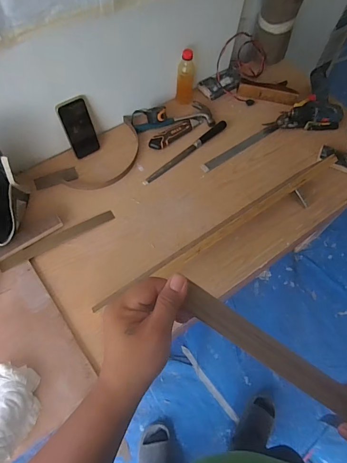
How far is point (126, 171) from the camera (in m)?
0.969
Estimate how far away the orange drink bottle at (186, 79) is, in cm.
103.9
